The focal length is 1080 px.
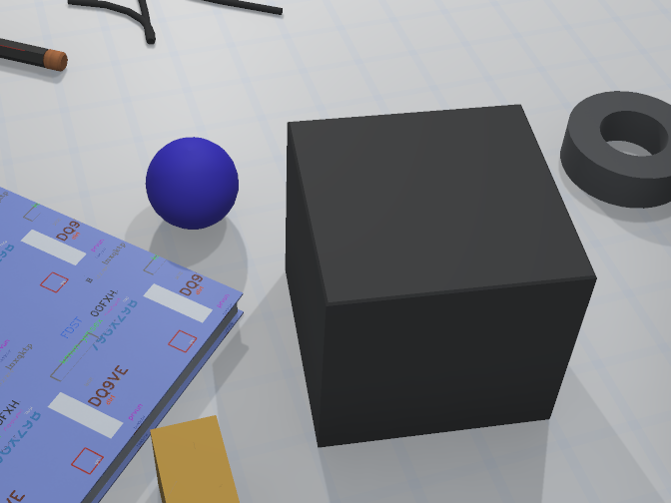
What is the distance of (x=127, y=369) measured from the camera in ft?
1.338

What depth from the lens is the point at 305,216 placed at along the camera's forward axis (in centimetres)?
37.4

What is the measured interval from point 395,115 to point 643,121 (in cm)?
16.8

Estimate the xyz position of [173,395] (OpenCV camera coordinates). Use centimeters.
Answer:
(-6.2, 5.5, 41.5)

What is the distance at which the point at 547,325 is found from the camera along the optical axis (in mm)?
370

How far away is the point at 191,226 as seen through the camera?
46.0cm

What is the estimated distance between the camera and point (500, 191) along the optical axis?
14.94 inches

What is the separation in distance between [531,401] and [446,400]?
0.113 ft

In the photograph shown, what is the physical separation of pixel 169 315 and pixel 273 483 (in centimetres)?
8.0

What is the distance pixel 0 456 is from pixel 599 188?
0.930ft

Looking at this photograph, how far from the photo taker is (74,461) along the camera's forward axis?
380 millimetres

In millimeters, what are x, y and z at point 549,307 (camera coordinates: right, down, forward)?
(72, 19, 362)

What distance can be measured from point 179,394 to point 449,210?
129 mm

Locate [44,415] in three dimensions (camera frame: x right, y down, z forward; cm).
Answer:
(-10.5, 5.9, 39.2)

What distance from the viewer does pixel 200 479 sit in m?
0.352

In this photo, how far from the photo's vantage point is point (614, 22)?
23.47 inches

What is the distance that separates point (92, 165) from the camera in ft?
1.643

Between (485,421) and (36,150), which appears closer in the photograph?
(485,421)

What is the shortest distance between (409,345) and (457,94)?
0.713 ft
